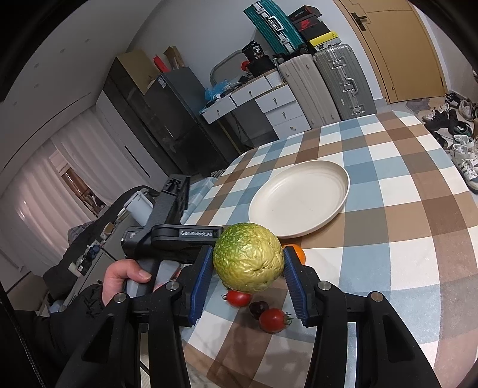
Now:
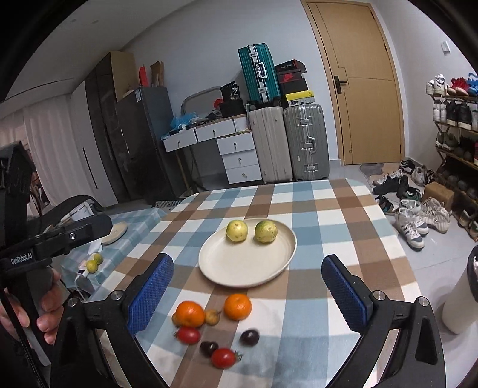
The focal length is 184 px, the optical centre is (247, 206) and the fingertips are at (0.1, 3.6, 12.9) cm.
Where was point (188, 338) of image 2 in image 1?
[238, 301]
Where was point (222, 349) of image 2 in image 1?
[272, 309]
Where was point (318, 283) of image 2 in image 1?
[378, 225]
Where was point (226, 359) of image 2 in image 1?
[274, 321]
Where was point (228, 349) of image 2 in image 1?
[278, 309]
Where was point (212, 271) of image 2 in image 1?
[263, 225]
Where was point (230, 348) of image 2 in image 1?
[282, 308]
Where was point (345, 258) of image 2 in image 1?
[405, 194]
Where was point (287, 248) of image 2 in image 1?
[341, 188]
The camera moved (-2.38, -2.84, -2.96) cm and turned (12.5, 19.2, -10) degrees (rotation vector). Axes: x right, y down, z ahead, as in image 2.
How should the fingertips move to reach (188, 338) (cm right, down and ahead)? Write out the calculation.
Same point in image 1: (238, 301)
Lens distortion: too large to triangulate
Depth ≈ 21.0 cm
Right of the camera ≈ -8.9 cm
Down from the camera ≈ 19.7 cm
From the fingertips = (right, down, depth) - fingertips = (-8.9, 19.7, 21.0) - (0.1, 3.6, 12.9) = (-9.0, 16.1, 8.1) cm
Would closing now pinch that exact spot? no
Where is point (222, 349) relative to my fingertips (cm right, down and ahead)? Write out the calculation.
Same point in image 1: (272, 309)
Lens distortion: too large to triangulate
Depth ≈ 18.8 cm
Right of the camera ≈ -3.3 cm
Down from the camera ≈ 19.0 cm
From the fingertips = (right, down, depth) - fingertips = (-3.3, 19.0, 18.8) - (0.1, 3.6, 12.9) = (-3.4, 15.4, 5.9) cm
Would closing now pinch that exact spot? no
